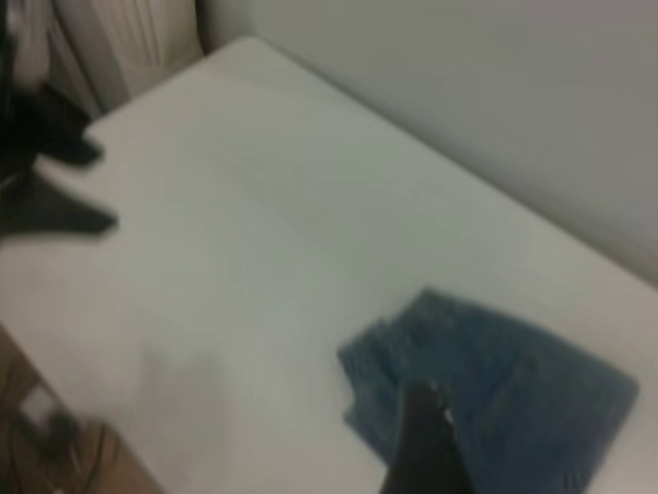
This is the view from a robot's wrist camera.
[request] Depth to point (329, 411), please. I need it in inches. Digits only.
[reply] 27.3
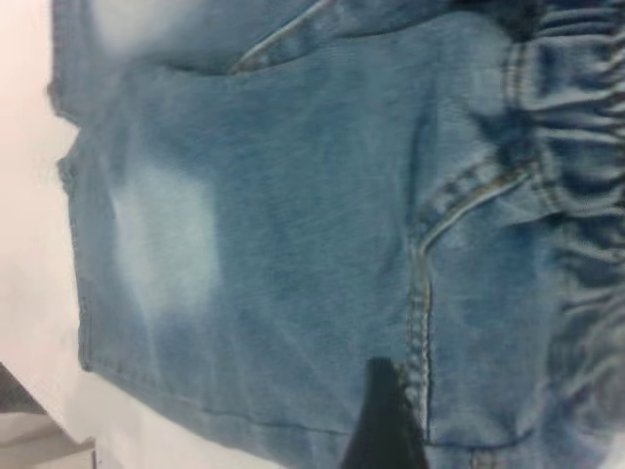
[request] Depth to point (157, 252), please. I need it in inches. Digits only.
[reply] 14.2
